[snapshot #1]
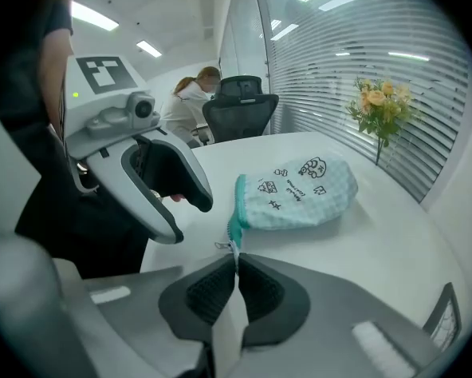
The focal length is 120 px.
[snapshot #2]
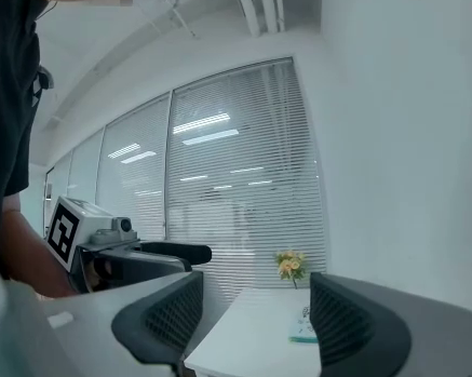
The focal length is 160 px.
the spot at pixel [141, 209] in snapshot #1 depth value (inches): 2.8
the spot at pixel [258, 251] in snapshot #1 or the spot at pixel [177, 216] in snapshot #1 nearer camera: spot at pixel [258, 251] in snapshot #1
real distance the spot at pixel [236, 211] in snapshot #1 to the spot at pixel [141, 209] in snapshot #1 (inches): 4.5
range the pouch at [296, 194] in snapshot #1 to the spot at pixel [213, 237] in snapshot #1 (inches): 5.4
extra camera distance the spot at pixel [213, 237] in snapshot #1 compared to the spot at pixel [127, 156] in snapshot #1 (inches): 3.4
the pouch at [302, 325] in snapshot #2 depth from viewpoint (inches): 18.2
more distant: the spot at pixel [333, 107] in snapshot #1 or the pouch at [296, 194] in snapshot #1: spot at pixel [333, 107] in snapshot #1
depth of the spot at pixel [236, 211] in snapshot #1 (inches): 6.3
